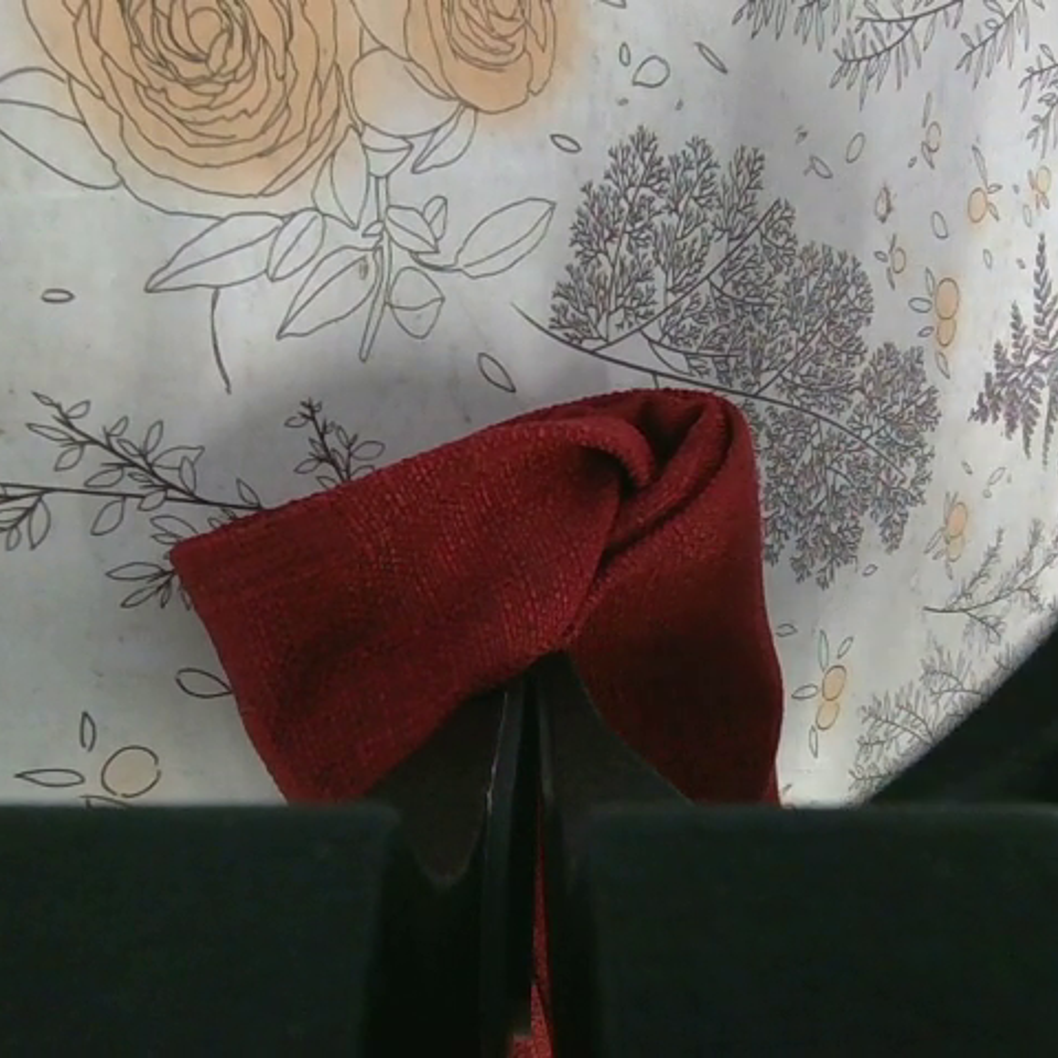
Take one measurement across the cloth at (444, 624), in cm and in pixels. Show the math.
Actual span ~ 8.2 cm
Endpoints: (216, 650), (764, 588)
Apparent span = sqrt((764 - 216)**2 + (650 - 588)**2) = 551 px
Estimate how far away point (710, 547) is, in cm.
13.8
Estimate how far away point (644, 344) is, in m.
0.166
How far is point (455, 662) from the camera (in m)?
0.120
